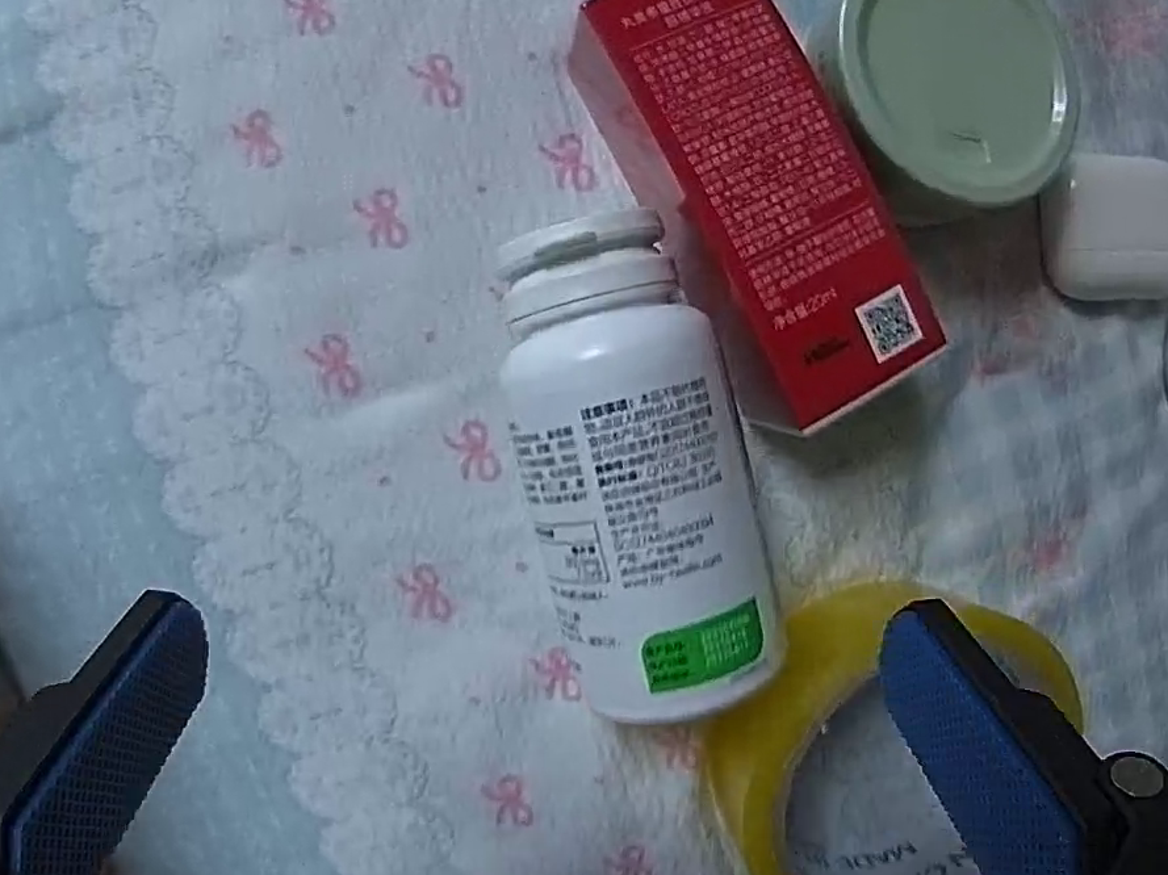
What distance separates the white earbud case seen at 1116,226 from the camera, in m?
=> 0.188
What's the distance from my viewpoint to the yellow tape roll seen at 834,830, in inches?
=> 7.6
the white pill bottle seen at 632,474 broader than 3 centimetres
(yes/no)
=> yes
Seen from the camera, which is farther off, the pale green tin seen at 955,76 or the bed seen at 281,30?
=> bed
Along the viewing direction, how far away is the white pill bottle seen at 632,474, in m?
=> 0.154
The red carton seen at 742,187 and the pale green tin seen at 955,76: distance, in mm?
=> 64
